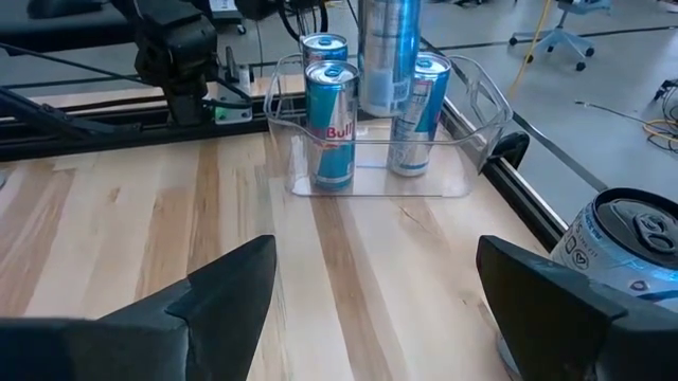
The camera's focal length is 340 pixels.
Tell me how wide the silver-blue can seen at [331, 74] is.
49 millimeters or so.
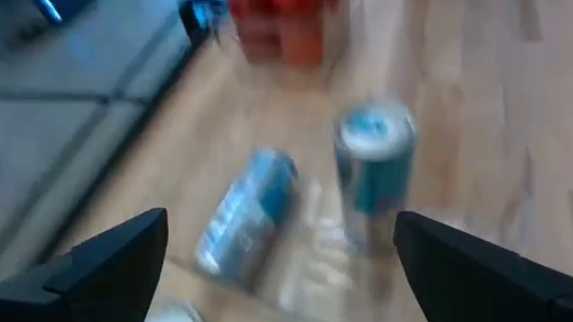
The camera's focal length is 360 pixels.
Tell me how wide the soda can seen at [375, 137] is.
46 millimeters or so.
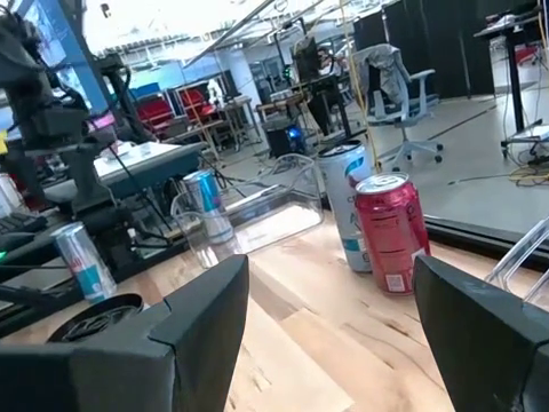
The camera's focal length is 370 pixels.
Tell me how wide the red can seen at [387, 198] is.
60 millimeters or so.
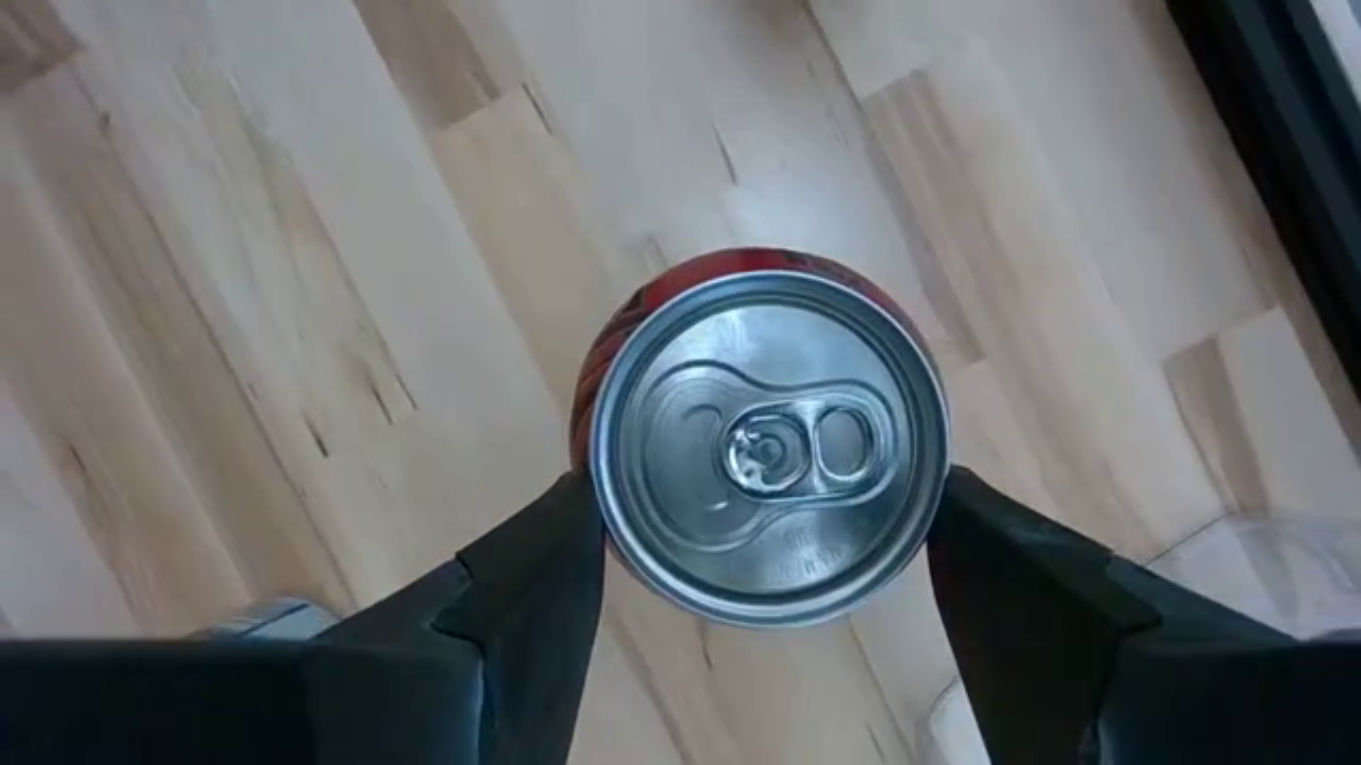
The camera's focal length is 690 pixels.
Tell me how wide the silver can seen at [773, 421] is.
51 millimeters or so.
